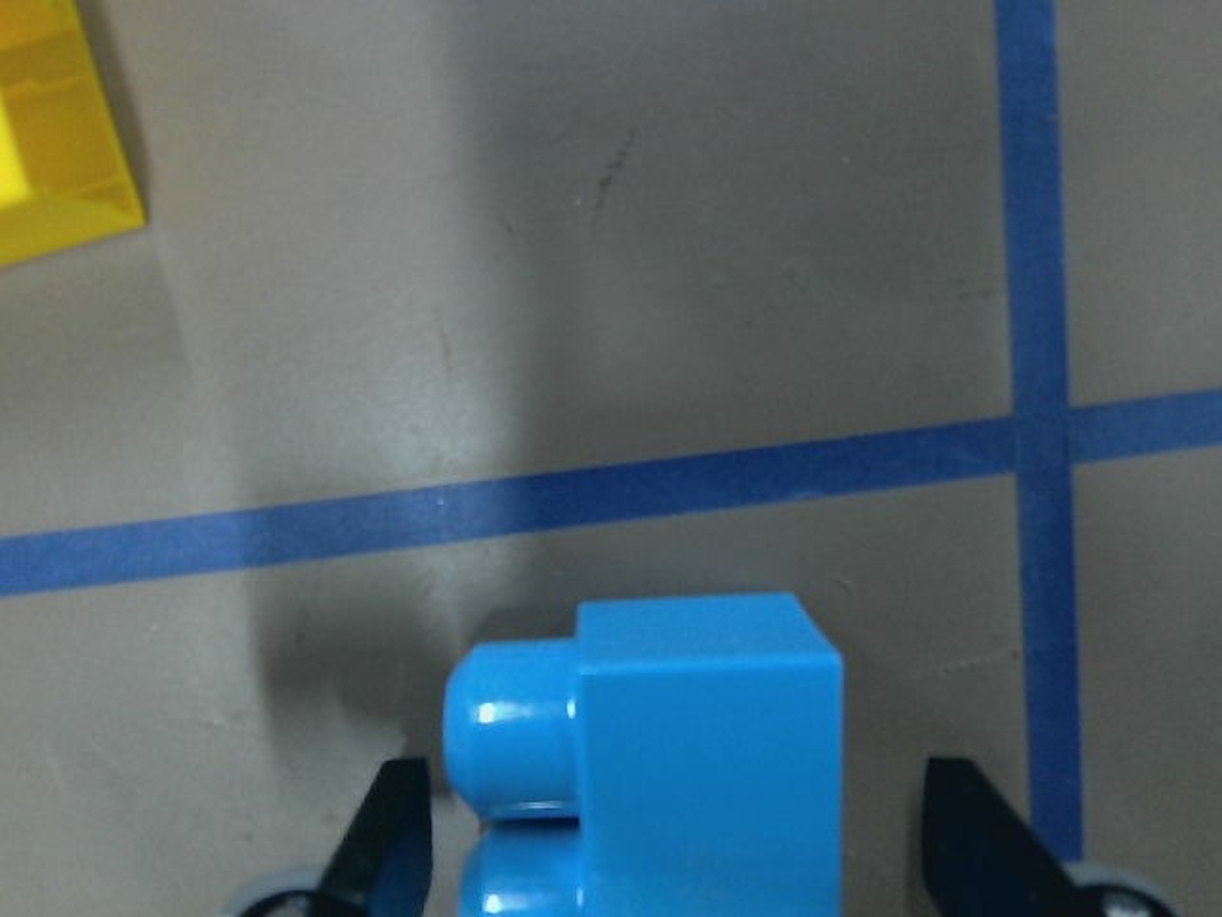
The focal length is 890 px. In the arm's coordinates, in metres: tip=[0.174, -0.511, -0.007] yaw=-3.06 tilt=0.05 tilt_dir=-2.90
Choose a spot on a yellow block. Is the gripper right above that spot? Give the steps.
Yellow block: pixel (65, 180)
Spot straight below the gripper: (684, 779)
Error right in the image ≈ -0.086 m
Error up in the image ≈ 0.101 m
Image right, in the arm's axes = (cos(yaw), sin(yaw)) = (cos(-3.06), sin(-3.06)) = (-0.997, -0.082)
Image up, in the arm's axes = (-sin(yaw), cos(yaw)) = (0.082, -0.997)
Move = error right × image right + error up × image up = -0.086 × (-0.997, -0.082) + 0.101 × (0.082, -0.997) = (0.094, -0.094) m
New position = tip + move = (0.174, -0.511) + (0.094, -0.094) = (0.268, -0.605) m
Distance to move = √(0.094² + (-0.094)²) = 0.133 m
Lined up (within 0.02 m)? 0.133 ≥ 0.02, so no
